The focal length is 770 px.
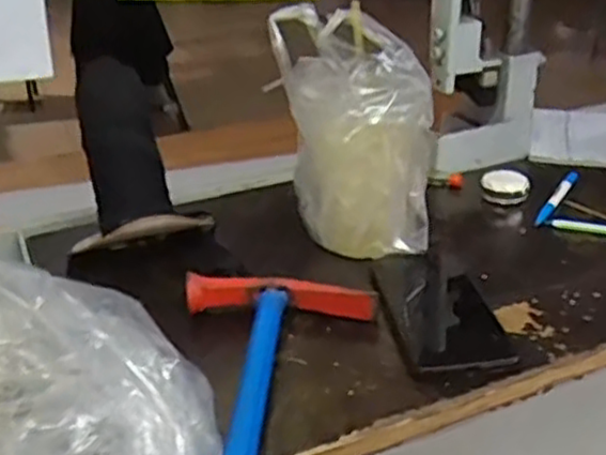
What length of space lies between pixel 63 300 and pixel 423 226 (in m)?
0.32

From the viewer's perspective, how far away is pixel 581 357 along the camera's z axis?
54.1 cm

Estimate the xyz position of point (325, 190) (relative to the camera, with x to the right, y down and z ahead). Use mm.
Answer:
(20, -33, 674)

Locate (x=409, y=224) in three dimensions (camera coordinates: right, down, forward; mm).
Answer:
(93, -3, 667)

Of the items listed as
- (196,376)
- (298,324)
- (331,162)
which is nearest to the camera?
(196,376)

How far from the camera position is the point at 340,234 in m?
0.69

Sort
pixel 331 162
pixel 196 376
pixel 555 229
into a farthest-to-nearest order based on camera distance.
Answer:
pixel 555 229 > pixel 331 162 > pixel 196 376

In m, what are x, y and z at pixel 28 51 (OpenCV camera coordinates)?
(-0.245, -0.157, 0.692)

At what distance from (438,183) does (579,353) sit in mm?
336

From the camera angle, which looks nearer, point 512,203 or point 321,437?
point 321,437

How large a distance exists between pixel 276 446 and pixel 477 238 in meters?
0.34

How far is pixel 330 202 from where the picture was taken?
2.220ft

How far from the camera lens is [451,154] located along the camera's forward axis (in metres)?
0.86

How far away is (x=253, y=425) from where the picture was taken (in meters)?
0.47

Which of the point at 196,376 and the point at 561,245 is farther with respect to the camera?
the point at 561,245

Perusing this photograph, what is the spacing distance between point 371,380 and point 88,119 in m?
0.37

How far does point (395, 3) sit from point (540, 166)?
248 millimetres

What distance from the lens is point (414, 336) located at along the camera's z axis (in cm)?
72.1

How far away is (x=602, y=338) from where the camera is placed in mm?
570

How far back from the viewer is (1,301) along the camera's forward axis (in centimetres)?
44.6

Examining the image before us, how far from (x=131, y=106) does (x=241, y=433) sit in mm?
370

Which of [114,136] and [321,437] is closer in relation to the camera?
[321,437]

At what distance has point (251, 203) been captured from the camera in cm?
78.7
